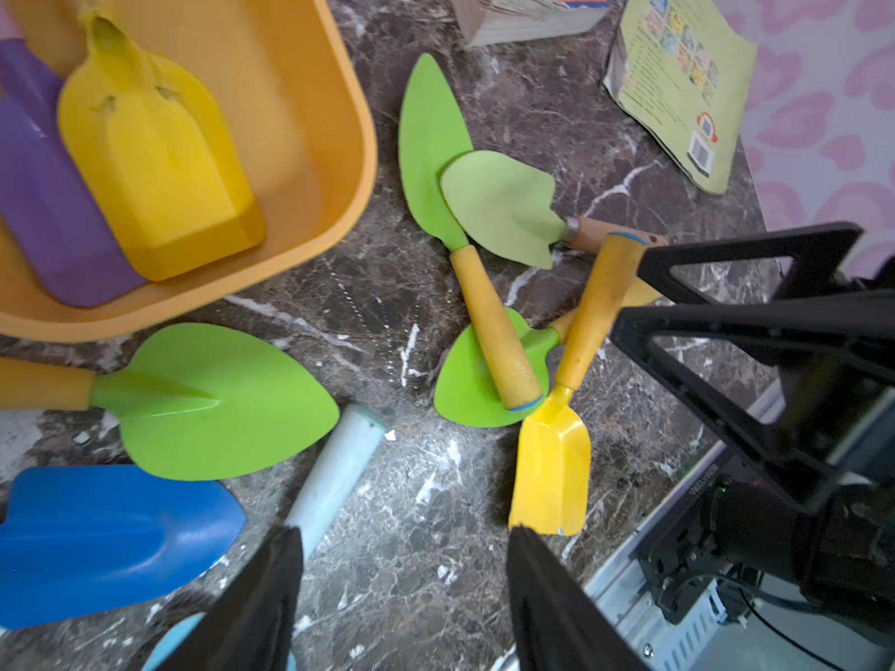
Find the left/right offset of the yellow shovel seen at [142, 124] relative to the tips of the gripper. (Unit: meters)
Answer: 0.113 m left
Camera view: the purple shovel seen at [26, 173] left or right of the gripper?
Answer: Left
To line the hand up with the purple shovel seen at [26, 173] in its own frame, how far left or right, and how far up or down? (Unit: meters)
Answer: 0.161 m left, then 0.073 m up
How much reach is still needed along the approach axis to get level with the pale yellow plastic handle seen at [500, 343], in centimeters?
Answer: Approx. 14.0 cm
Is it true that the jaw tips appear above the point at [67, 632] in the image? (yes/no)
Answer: Yes
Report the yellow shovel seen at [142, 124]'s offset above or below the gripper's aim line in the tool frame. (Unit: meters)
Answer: 0.090 m up
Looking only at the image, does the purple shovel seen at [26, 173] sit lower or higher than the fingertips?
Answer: Higher
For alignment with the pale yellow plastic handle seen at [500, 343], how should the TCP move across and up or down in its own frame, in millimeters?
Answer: 58 mm right, then 21 mm down
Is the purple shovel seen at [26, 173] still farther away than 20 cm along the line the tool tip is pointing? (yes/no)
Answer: No
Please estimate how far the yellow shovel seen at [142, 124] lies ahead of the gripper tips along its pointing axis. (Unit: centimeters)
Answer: Approx. 12.0 cm
